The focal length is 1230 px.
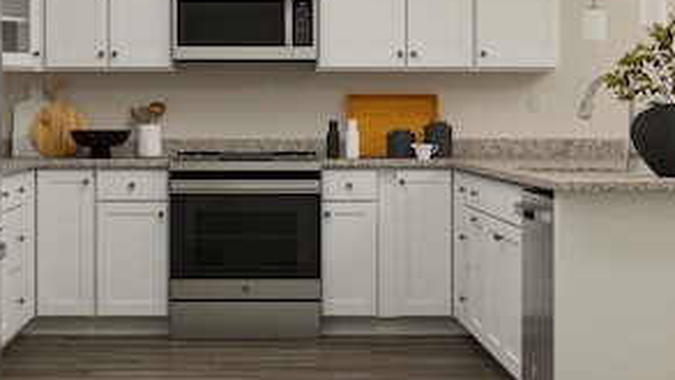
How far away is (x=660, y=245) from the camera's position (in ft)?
13.5

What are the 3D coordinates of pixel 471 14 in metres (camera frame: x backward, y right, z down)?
(-6.51, 0.70, -0.92)

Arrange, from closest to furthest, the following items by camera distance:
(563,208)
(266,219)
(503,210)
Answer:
(563,208) → (503,210) → (266,219)

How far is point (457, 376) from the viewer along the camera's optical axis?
537 centimetres

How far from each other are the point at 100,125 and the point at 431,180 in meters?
1.88

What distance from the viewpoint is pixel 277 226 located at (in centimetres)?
621

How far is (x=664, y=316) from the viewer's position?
163 inches

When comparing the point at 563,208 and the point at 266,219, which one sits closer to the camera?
the point at 563,208

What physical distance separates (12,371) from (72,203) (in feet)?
3.59

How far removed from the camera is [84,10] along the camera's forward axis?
20.9 feet

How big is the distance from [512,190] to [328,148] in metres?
1.93

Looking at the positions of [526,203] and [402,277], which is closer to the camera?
[526,203]

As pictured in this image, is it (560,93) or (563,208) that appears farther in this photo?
(560,93)

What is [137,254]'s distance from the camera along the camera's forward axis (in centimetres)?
623

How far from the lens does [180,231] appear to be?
20.3 feet

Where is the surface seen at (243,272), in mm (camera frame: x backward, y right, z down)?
(-6206, -476, 416)

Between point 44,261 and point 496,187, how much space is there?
2.37m

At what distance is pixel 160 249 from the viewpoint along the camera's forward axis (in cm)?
624

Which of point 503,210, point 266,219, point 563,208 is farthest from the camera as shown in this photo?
point 266,219

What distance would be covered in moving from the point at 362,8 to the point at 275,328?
5.69ft

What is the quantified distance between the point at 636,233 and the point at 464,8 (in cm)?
264

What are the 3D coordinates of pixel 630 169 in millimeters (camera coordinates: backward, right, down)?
(-4888, 1138, -84)

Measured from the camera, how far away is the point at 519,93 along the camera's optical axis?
272 inches
